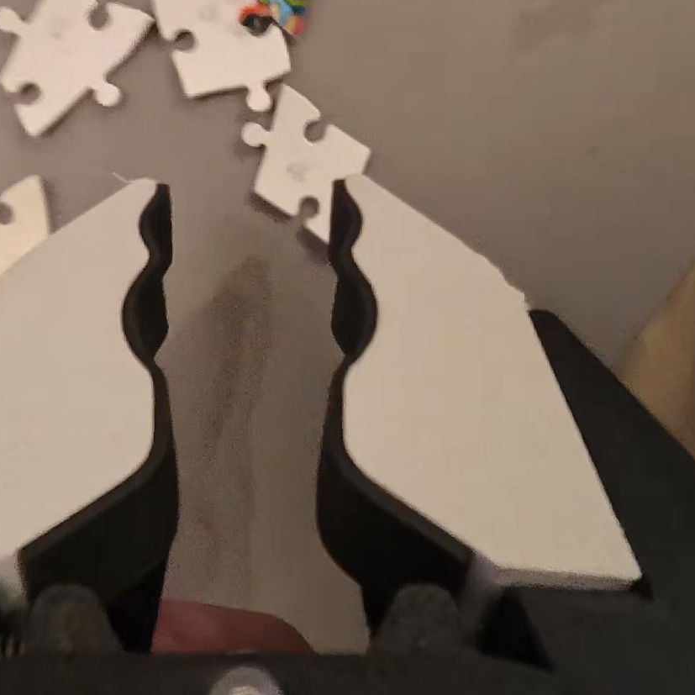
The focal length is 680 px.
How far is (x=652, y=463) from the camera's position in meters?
0.08

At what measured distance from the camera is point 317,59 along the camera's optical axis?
0.528ft

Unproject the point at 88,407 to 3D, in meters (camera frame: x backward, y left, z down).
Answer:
(-0.076, 0.030, 0.007)

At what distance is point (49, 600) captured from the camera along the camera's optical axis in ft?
0.20

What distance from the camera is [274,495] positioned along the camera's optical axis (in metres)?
0.19

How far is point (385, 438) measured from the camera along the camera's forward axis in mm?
78

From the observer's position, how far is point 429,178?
0.17 meters

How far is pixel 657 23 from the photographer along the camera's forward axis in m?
0.17

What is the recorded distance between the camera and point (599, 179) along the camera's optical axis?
181mm

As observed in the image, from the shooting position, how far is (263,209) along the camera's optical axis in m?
0.17

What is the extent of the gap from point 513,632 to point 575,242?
0.442 feet

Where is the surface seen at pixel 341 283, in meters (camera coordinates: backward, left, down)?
(-0.102, 0.002, -0.010)

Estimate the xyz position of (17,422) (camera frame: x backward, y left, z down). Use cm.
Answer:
(-7.3, 3.7, 0.8)
